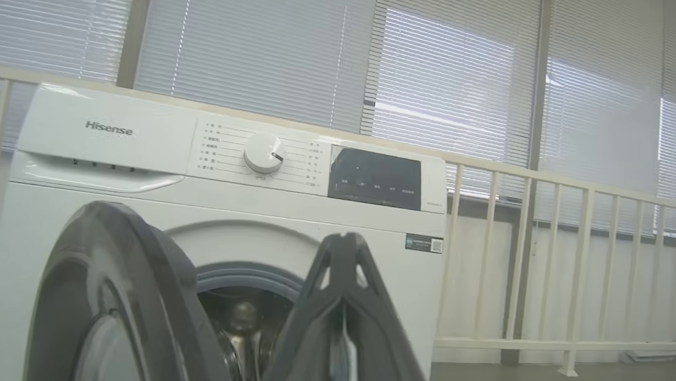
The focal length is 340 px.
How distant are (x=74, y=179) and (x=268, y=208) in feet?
0.74

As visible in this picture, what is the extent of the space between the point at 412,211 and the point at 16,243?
1.624 feet

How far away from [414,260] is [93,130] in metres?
0.46

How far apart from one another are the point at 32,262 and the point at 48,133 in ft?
0.49

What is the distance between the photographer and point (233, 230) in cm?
44.7

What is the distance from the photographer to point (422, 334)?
1.672 feet

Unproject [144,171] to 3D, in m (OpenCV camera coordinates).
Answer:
(-0.238, -0.023, 0.429)

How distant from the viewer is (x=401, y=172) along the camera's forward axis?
0.53 metres

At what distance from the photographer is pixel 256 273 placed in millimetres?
447

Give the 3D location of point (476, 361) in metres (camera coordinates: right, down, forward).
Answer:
(0.637, 0.787, 1.568)

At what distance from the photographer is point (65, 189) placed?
0.41 m

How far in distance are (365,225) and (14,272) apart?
419mm

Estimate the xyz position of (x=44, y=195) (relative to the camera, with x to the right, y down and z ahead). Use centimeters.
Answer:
(-33.8, 0.6, 39.8)

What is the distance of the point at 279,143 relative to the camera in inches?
18.98

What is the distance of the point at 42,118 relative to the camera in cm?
40.9

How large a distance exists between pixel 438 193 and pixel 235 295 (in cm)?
33.2

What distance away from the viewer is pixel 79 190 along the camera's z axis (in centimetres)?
40.8

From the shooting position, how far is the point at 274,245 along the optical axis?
458mm
